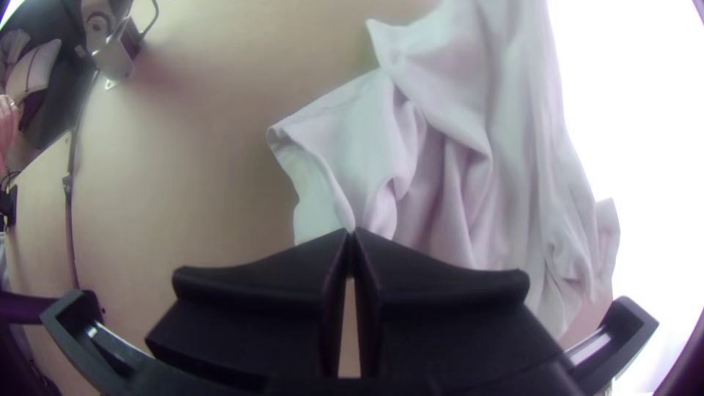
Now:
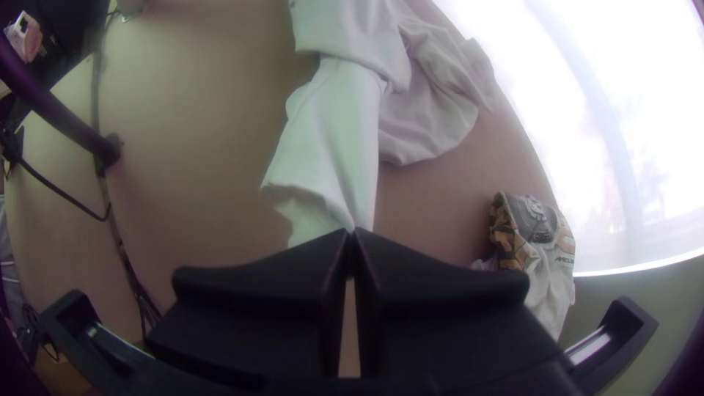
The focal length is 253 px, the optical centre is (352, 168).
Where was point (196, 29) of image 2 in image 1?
[188, 141]
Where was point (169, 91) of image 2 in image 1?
[148, 262]
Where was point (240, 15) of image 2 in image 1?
[261, 122]
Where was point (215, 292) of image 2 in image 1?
on the gripper
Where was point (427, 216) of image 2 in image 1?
out of view
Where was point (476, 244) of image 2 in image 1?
out of view
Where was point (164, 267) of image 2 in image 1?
out of view
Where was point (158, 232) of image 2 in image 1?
out of view
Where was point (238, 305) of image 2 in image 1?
on the gripper
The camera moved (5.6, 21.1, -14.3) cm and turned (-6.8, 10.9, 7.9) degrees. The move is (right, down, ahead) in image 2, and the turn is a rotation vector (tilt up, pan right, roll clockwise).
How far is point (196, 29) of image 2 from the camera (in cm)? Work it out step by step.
In image 1: (188, 141)
Lens distortion: too large to triangulate
Depth ≈ 32.0 cm
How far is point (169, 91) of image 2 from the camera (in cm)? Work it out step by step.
In image 1: (148, 262)
Lens distortion: too large to triangulate
Depth ≈ 28.3 cm
